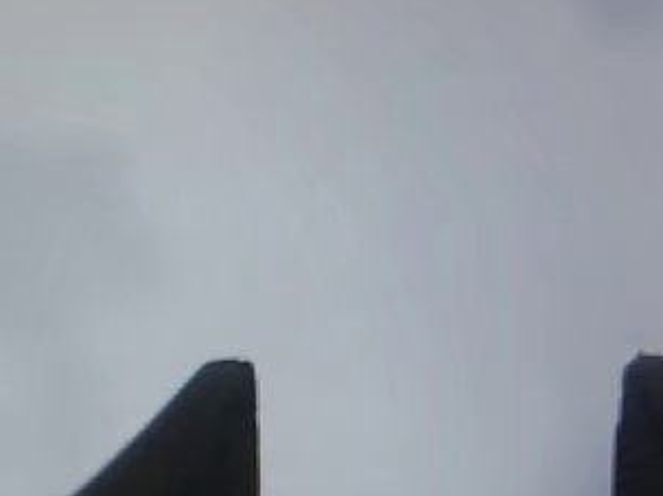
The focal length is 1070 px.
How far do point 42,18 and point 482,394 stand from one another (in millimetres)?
183

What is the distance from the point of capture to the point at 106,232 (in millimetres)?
348

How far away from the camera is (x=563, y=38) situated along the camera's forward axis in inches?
12.97

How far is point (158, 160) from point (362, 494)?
122 mm

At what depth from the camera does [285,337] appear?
342 mm

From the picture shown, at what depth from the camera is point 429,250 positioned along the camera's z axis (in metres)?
0.336

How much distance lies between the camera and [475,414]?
0.336 metres

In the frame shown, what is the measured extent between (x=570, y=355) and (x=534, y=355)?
11 millimetres

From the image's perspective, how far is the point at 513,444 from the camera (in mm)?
335

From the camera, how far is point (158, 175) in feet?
1.134

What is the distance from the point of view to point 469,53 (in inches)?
13.11

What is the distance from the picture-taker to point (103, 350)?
34.9 cm

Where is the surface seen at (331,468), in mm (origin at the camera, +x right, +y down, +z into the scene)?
(0, 68, 342)

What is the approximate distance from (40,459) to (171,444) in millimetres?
268

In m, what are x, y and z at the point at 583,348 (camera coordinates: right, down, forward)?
(0.078, 0.031, 0.332)

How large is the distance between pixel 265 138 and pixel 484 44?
7.5 centimetres

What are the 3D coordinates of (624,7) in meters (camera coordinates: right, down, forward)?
(0.092, -0.075, 0.327)

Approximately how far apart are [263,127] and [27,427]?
0.119 m
